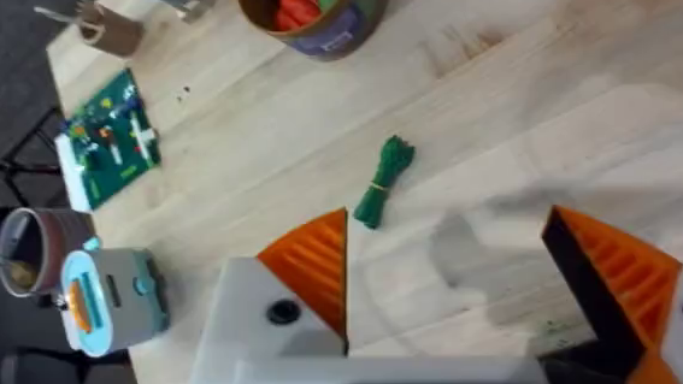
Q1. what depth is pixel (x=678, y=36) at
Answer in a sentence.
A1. The depth of pixel (x=678, y=36) is 0.373 meters.

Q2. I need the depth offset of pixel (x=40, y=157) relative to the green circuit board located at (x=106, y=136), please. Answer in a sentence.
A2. Pixel (x=40, y=157) sits deeper in the scene than the green circuit board located at (x=106, y=136), by 1.389 meters.

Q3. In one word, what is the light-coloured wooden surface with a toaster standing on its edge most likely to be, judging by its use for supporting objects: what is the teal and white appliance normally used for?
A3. Toasting

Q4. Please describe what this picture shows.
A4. A gripper with orange, ridged fingertips is positioned above a light wooden table on which a tied green bundle and several other items rest.

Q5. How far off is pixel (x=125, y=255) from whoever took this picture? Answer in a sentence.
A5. The distance from the camera to pixel (x=125, y=255) is 0.589 meters.

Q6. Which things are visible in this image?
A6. Gripper fingers, wooden table, green bundle, green board, toy-like appliance, containers

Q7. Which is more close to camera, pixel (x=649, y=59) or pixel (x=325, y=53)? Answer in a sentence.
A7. The nearer to the camera, of pixel (x=649, y=59) and pixel (x=325, y=53), is pixel (x=649, y=59).

